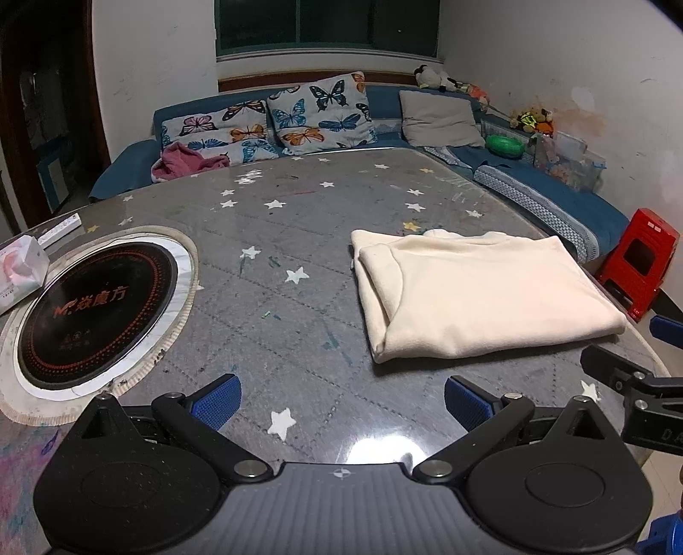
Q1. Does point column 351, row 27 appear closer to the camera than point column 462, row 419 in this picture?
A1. no

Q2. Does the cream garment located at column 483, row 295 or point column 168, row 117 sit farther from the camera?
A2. It's point column 168, row 117.

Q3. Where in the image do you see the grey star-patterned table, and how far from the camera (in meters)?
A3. column 299, row 239, 0.353 meters

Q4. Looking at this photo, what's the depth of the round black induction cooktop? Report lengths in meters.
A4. Close to 0.271 meters.

